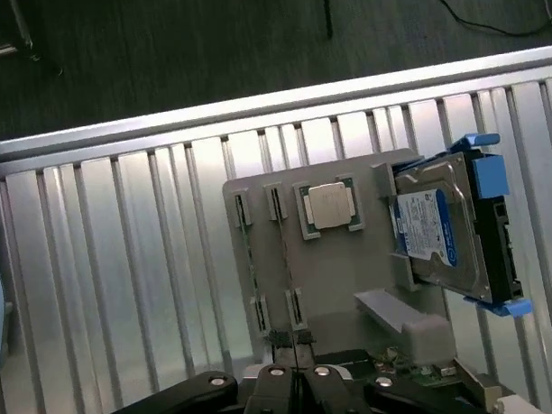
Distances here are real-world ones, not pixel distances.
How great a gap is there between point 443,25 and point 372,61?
1.000ft

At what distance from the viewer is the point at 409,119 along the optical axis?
0.39 metres

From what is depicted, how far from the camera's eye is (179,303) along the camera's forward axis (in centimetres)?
36.9

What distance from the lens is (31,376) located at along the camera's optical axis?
0.36 metres

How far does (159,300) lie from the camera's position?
1.202 feet

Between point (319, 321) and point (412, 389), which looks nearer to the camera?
point (412, 389)

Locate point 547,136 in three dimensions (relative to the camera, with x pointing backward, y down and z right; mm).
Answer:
(-395, -79, 304)

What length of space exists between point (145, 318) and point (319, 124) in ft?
0.90

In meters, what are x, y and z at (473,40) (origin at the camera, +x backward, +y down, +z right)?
(-1.295, -0.612, 0.722)

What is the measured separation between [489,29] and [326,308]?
1.41 meters

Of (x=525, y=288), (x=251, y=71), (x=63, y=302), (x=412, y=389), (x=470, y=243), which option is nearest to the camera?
(x=412, y=389)

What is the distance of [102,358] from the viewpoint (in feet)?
1.19

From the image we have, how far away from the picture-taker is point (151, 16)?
1228 millimetres

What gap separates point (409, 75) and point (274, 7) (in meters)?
1.04

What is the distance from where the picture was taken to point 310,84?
1.24m

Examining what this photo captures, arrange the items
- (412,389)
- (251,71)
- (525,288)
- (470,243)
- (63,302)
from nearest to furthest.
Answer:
(412,389) < (470,243) < (63,302) < (525,288) < (251,71)

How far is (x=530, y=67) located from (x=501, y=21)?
118.2 centimetres

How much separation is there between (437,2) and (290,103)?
4.090ft

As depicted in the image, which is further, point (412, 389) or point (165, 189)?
point (165, 189)

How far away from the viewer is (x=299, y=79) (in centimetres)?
123.9

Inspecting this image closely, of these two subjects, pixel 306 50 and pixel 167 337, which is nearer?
pixel 167 337

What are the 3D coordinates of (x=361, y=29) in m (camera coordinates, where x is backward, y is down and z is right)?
(-1.266, -0.635, 0.304)

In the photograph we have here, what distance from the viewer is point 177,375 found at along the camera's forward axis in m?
0.36
